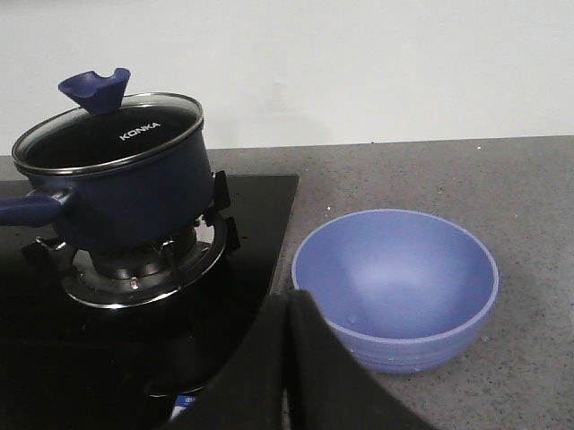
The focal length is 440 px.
Which object, the surface at column 73, row 256 or the surface at column 494, row 350, has more distance to the camera?
the surface at column 73, row 256
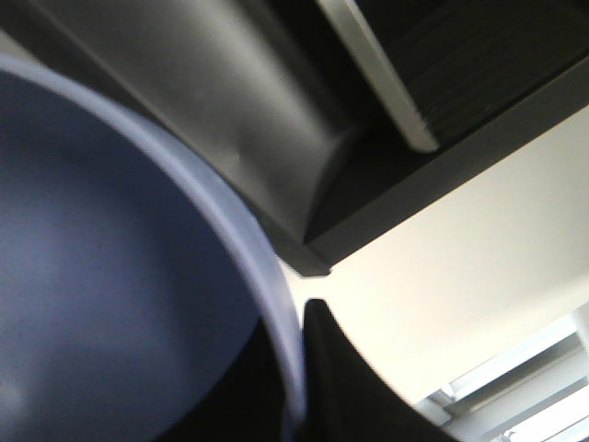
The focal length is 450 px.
Which object, the surface at column 273, row 393 or the surface at column 28, row 165, has more distance to the camera?
the surface at column 28, row 165
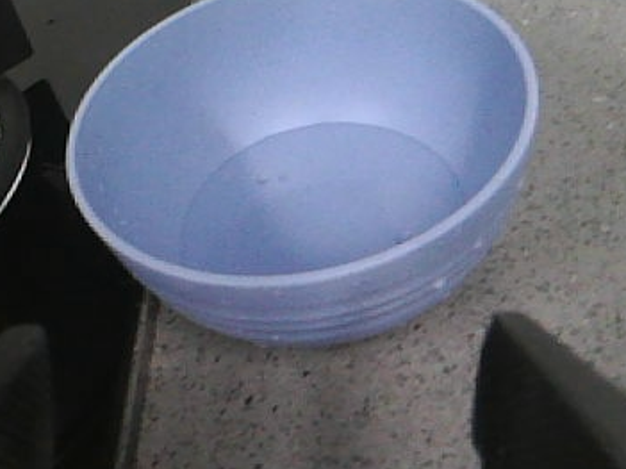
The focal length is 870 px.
Which object, the surface at column 537, row 430 or the surface at column 314, row 132, has more distance to the camera?
the surface at column 314, row 132
